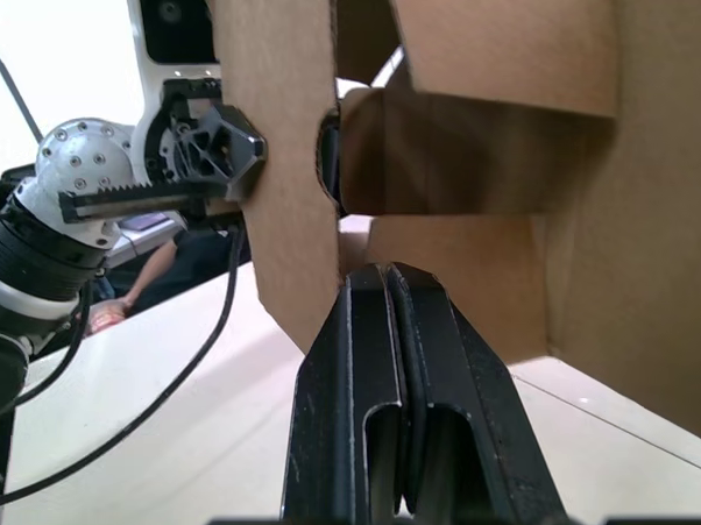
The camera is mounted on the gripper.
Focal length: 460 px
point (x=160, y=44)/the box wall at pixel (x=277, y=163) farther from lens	point (x=160, y=44)
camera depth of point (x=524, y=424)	61 millimetres
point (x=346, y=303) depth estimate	76 millimetres
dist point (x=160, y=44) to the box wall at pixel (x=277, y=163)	94 millimetres
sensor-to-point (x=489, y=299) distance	115 millimetres
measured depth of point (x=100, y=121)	234 millimetres
